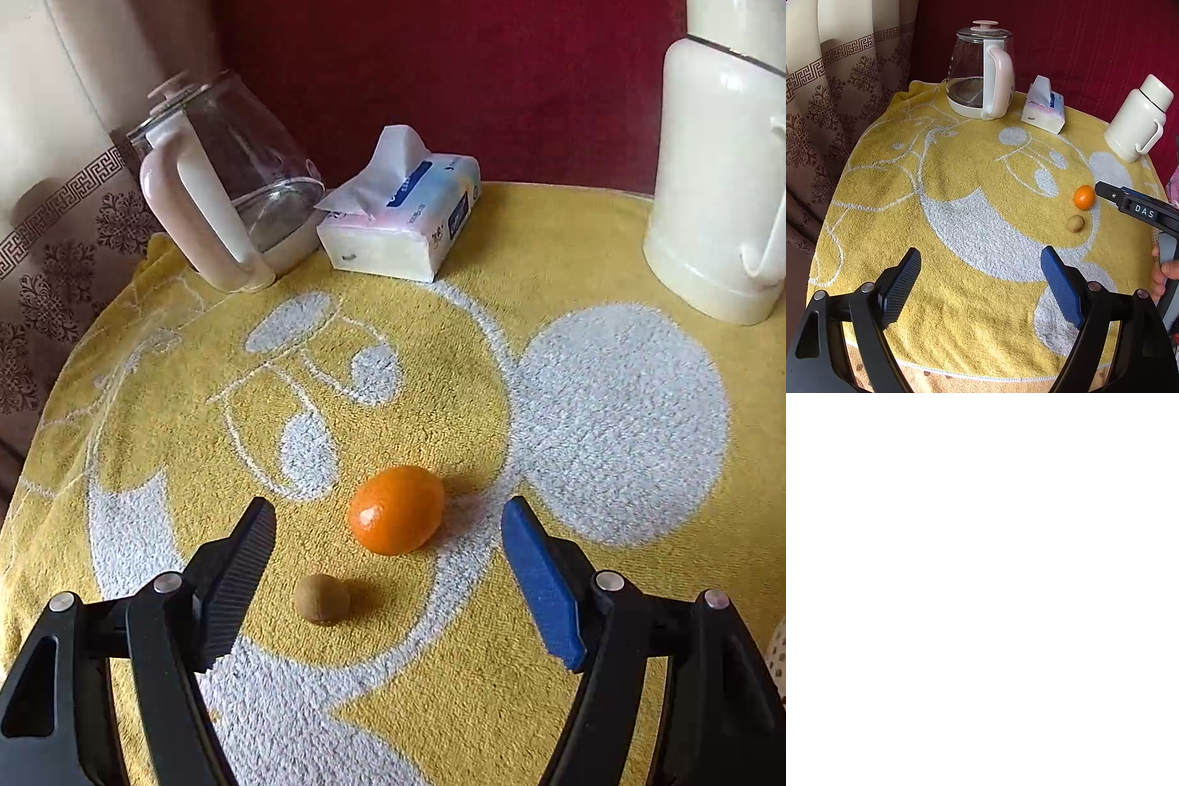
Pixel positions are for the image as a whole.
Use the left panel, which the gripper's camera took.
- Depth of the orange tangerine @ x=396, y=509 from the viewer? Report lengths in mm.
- About 159 millimeters from the camera.
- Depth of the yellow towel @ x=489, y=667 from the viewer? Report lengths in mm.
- About 137 millimeters from the camera.
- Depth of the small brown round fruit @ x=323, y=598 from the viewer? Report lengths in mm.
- About 151 millimeters from the camera.
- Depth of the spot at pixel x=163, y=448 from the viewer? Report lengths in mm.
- About 251 millimeters from the camera.
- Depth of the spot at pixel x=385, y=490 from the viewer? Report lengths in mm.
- About 164 millimeters from the camera.
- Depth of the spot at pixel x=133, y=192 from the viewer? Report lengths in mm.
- About 528 millimeters from the camera.
